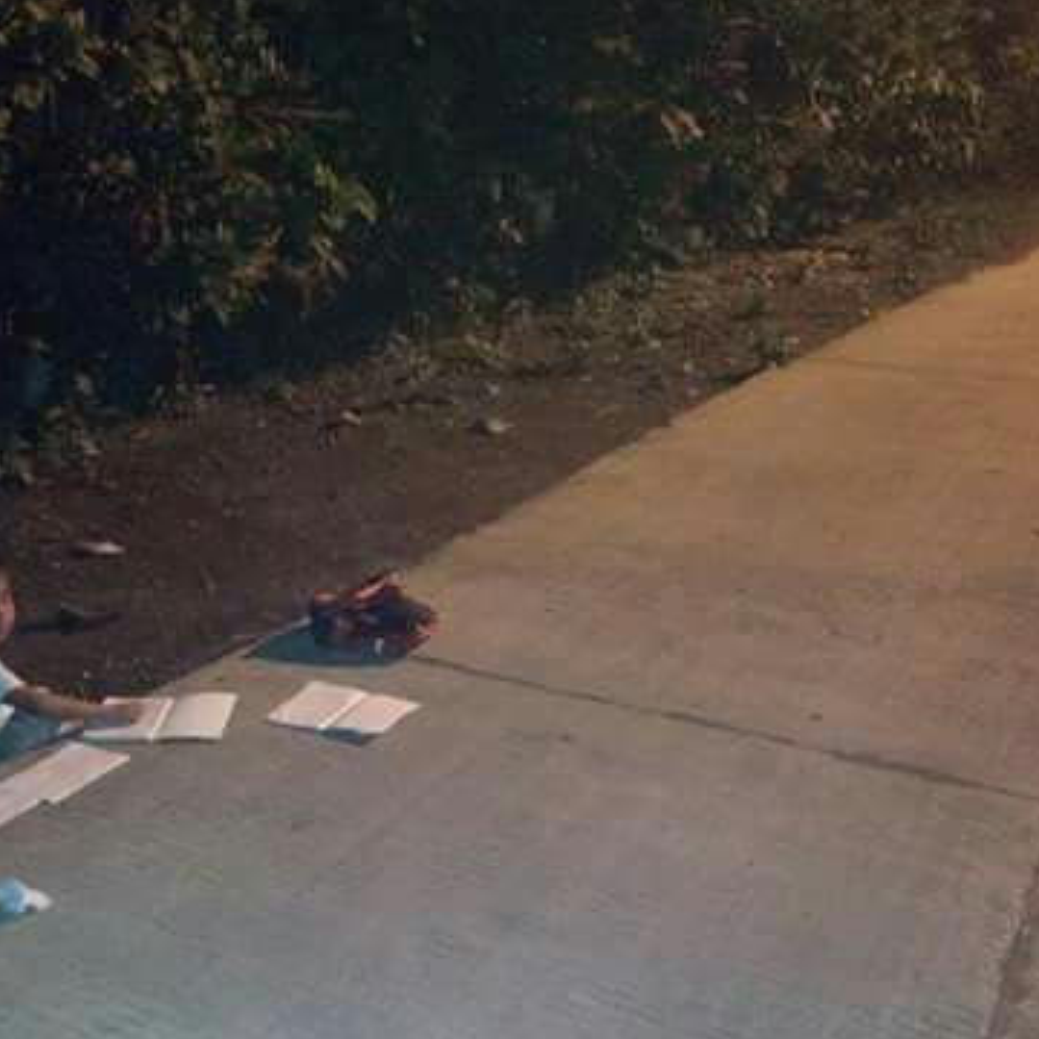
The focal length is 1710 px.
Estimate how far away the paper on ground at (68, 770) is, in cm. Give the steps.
Opposite edges: (6, 780), (129, 756)
Physical span ≈ 31.9 cm
Apparent span = sqrt((129 - 6)^2 + (780 - 756)^2) = 125 px
Distance = focal length * physical span / apparent span = 1710 * 31.9 / 125 = 436.4 cm
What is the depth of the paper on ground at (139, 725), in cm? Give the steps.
Opposite edges: (84, 737), (175, 700)
Physical span ≈ 26.1 cm
Apparent span = sqrt((175 - 84)^2 + (737 - 700)^2) = 98 px
Distance = focal length * physical span / apparent span = 1710 * 26.1 / 98 = 455.4 cm
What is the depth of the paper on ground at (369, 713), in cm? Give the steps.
Opposite edges: (330, 731), (418, 705)
Physical span ≈ 25.3 cm
Apparent span = sqrt((418 - 330)^2 + (731 - 705)^2) = 92 px
Distance = focal length * physical span / apparent span = 1710 * 25.3 / 92 = 470.2 cm
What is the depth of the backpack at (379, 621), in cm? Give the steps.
Opposite edges: (307, 616), (436, 616)
Physical span ≈ 39.0 cm
Apparent span = 436 - 307 = 129 px
Distance = focal length * physical span / apparent span = 1710 * 39.0 / 129 = 517.0 cm
